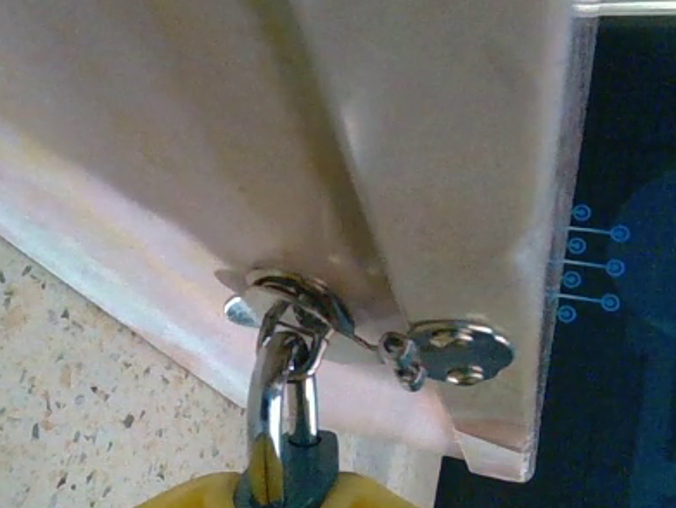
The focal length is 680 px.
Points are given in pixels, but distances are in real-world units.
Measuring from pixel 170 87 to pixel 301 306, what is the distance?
3.5 cm

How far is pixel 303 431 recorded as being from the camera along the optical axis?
0.088 m

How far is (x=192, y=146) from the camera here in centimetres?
6.6

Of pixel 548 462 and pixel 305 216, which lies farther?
pixel 548 462

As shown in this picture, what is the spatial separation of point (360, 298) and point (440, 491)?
67.4 centimetres

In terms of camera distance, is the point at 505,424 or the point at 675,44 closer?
the point at 505,424

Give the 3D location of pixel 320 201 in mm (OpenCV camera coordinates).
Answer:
(-2, -5, 68)

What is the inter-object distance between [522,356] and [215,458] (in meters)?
0.134

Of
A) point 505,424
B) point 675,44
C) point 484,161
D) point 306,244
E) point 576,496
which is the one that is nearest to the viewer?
point 484,161

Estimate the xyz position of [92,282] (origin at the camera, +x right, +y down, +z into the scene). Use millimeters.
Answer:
(-45, 5, 119)

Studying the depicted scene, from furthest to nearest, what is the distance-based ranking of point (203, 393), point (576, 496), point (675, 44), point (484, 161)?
point (675, 44) > point (576, 496) > point (203, 393) > point (484, 161)

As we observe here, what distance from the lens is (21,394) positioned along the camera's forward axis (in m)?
0.118

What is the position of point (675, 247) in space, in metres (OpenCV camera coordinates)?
(0.337, -0.006, 0.711)

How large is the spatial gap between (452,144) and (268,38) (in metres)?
0.016

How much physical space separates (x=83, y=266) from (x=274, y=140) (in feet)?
0.219

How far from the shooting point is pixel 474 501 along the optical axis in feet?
2.281

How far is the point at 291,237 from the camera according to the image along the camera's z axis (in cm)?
7.7

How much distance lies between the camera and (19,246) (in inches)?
4.35

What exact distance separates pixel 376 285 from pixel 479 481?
67.4cm

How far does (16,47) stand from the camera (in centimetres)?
6.1

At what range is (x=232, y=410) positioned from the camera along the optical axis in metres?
0.204

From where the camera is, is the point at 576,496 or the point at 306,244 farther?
the point at 576,496

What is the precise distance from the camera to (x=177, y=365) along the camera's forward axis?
0.170 m
